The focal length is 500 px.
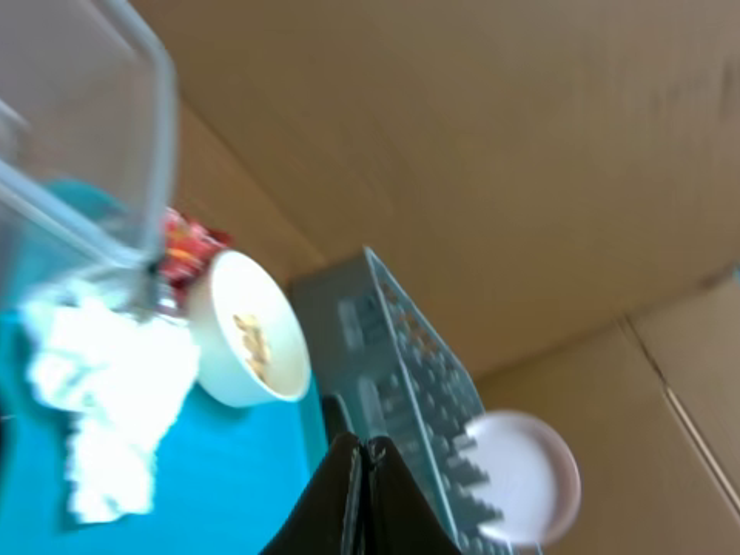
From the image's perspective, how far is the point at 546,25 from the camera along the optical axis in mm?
599

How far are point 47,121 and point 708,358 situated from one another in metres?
1.276

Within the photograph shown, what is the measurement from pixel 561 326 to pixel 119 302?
3.498 ft

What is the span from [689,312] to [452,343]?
22.85 inches

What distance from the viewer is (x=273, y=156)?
0.646 metres

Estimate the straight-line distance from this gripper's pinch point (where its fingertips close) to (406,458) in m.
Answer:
0.370

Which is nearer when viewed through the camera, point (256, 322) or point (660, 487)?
point (256, 322)

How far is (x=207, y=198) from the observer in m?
0.508

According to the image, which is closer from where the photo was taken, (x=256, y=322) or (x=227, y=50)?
(x=256, y=322)

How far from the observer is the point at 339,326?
54.4cm

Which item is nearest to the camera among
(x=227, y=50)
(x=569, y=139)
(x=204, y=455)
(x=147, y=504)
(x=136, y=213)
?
(x=136, y=213)

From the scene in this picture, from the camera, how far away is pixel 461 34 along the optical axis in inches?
22.93

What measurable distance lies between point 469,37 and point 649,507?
3.171ft

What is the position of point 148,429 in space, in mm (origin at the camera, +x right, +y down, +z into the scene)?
(-119, 81, 266)

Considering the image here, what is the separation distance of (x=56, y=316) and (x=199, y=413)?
12.3cm

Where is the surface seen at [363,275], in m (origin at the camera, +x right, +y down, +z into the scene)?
(-0.008, -0.003, 0.574)

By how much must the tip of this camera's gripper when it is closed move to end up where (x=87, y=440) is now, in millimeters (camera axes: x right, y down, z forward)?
(-131, 42, 136)

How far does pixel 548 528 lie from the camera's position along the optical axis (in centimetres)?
69.1

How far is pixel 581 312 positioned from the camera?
3.732ft

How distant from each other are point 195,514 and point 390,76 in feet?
1.666

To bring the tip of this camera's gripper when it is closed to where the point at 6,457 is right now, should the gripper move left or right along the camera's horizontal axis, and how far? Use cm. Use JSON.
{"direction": "left", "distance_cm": 14.8}

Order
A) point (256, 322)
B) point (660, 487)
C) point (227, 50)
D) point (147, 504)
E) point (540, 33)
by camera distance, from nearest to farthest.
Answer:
point (147, 504) → point (256, 322) → point (227, 50) → point (540, 33) → point (660, 487)

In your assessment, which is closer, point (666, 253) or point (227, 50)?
point (227, 50)

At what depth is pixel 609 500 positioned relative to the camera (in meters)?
1.042

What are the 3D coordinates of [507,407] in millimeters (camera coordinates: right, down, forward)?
(335, 317, 1221)

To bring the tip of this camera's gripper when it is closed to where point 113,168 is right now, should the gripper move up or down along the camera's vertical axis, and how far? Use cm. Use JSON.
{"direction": "up", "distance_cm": 8.9}

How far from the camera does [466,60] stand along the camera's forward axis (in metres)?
0.609
